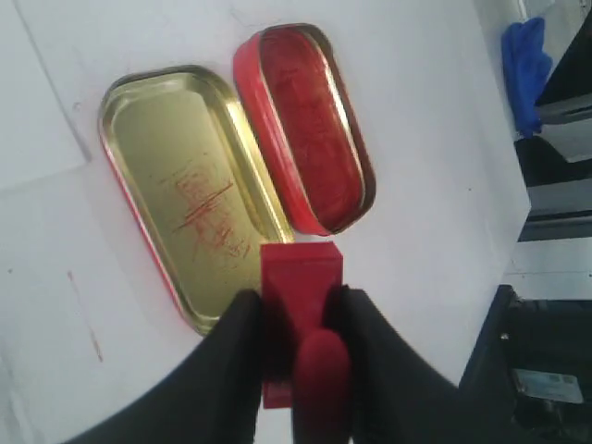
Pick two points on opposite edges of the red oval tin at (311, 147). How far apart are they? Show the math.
Actual size: about 13.4 cm
Edge pixels: (270, 27), (340, 230)
Size in the image = sqrt((340 - 270)^2 + (230 - 27)^2) = 215 px
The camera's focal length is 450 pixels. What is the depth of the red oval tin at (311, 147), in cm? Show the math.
Depth = focal length * actual size / size in the image = 450 * 13.4 / 215 = 28.0 cm
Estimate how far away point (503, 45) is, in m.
0.79
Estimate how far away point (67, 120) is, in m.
0.20
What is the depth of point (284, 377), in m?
0.11
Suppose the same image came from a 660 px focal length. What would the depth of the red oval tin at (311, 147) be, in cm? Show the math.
Depth = focal length * actual size / size in the image = 660 * 13.4 / 215 = 41.1 cm
